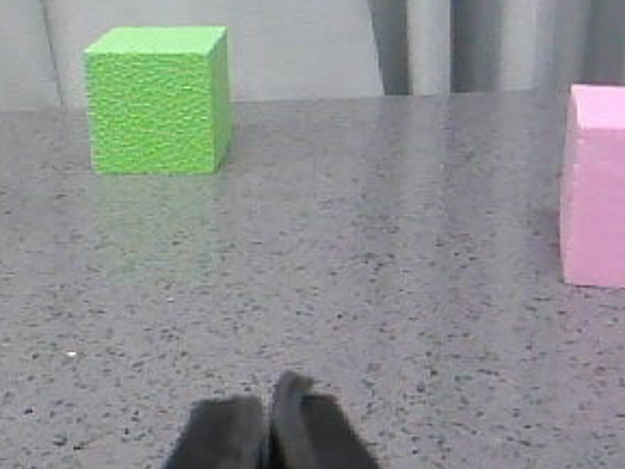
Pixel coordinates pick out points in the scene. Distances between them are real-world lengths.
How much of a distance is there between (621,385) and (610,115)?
4.10 inches

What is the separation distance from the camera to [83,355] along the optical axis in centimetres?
33.6

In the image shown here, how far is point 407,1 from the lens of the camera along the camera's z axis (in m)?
0.644

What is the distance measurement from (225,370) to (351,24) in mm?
354

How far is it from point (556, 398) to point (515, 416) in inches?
0.65

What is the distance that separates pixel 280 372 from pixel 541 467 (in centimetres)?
8.4

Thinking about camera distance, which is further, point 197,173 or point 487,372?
point 197,173

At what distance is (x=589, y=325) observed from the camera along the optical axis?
1.170ft

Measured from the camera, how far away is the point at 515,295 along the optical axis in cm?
37.8

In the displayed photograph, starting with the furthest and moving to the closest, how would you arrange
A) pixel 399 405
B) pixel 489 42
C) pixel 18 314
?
1. pixel 489 42
2. pixel 18 314
3. pixel 399 405

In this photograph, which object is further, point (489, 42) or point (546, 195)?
point (489, 42)

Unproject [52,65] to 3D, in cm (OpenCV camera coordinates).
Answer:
(-15.5, -10.1, 62.6)

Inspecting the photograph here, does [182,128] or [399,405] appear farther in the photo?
[182,128]

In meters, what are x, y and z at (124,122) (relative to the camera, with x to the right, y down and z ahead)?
(-0.089, -0.053, 0.499)

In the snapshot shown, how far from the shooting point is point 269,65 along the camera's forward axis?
63.5 centimetres

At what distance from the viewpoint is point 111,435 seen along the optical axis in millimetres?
294

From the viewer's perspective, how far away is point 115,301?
374 mm

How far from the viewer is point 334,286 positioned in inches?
15.14

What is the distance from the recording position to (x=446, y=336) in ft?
1.144

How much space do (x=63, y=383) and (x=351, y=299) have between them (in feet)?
0.351

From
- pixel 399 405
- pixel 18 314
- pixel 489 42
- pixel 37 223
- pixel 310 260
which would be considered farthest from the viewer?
pixel 489 42

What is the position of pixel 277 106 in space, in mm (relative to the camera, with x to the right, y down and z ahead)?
(-21, -76, 626)

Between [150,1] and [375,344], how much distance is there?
34.5cm
